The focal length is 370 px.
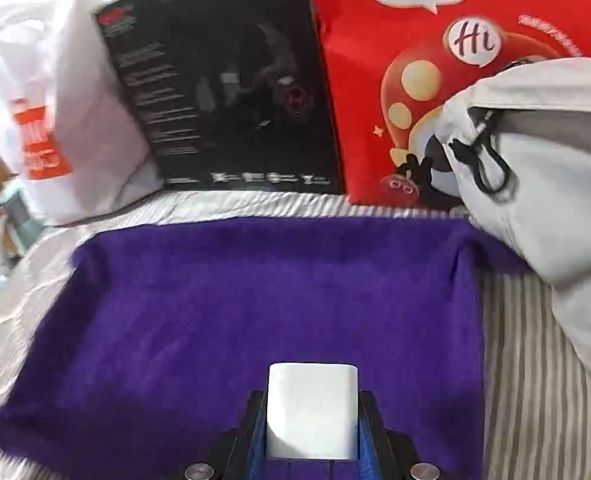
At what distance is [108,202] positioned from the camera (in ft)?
1.314

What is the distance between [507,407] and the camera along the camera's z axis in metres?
0.174

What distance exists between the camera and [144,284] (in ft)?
1.009

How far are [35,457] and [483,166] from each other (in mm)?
342

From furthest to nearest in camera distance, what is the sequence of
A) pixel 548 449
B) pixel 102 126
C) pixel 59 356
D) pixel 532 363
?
pixel 102 126
pixel 59 356
pixel 532 363
pixel 548 449

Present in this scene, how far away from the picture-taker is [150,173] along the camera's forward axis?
16.13 inches

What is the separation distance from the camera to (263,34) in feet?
0.842

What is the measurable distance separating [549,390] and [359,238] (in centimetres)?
16.6

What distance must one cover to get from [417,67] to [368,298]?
162 mm

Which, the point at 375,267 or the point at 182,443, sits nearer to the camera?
the point at 182,443

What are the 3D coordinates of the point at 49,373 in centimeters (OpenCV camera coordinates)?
(-21.0, 10.1, 24.6)

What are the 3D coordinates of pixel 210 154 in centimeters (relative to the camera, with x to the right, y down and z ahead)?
(-8.6, -8.9, 36.5)

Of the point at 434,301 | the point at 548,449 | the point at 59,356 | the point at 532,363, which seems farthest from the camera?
the point at 59,356

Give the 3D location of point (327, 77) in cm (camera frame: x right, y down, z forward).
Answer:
(2.3, -12.7, 26.6)

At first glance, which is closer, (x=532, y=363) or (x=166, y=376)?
(x=532, y=363)

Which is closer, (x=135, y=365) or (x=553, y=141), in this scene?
(x=553, y=141)

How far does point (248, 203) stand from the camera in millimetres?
371

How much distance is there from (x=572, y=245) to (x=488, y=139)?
70 millimetres

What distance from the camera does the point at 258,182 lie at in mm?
370

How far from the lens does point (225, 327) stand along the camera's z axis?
25.7 centimetres

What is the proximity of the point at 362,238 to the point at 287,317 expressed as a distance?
0.252ft

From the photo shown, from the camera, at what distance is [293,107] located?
0.978 ft

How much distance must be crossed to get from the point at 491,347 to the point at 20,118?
0.481 meters
